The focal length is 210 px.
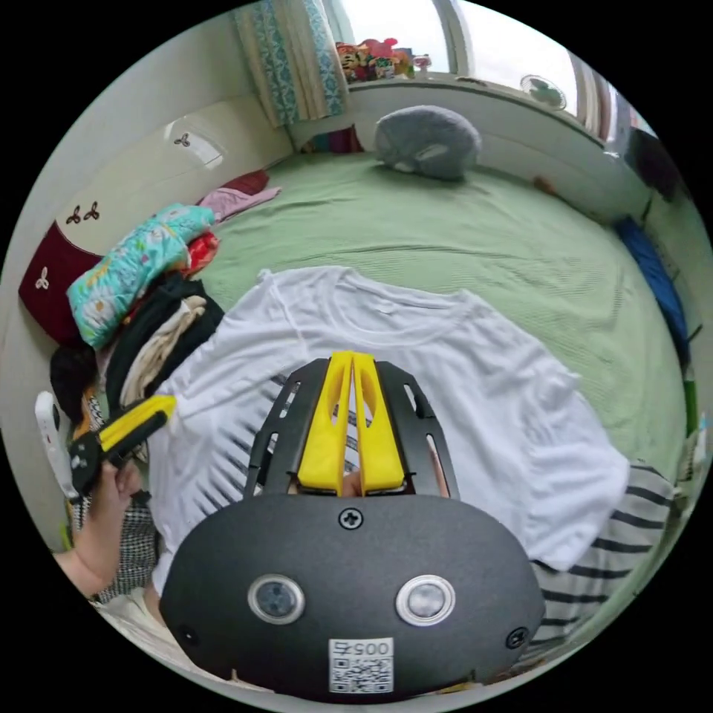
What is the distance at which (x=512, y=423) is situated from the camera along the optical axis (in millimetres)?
219

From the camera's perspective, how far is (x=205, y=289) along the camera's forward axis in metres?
0.454

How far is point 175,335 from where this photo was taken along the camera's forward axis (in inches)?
12.41

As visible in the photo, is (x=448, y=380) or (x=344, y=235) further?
(x=344, y=235)

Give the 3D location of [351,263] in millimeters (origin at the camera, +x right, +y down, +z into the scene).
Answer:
(-15, -195, 392)

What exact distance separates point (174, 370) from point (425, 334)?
44.7 cm

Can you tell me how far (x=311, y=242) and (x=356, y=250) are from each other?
0.418 feet

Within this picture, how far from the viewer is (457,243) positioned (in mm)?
407

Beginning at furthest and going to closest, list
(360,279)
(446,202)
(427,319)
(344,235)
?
(446,202)
(344,235)
(360,279)
(427,319)

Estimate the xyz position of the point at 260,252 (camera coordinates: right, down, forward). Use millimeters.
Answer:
(-267, -290, 482)

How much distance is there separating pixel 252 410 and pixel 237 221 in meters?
0.793

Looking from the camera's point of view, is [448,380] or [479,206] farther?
[479,206]

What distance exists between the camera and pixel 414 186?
0.594m

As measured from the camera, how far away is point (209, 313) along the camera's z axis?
0.368 m

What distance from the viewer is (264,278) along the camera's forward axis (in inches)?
14.85

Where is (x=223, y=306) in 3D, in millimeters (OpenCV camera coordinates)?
(-304, -120, 398)

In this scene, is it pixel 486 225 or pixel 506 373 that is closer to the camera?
pixel 506 373

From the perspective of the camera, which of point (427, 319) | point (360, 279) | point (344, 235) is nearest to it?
point (427, 319)

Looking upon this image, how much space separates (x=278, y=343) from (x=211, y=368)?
0.455 feet

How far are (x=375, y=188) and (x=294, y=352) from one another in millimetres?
697

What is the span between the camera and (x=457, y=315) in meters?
0.288

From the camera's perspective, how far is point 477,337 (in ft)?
0.898

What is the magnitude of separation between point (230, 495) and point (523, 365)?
1.556 feet
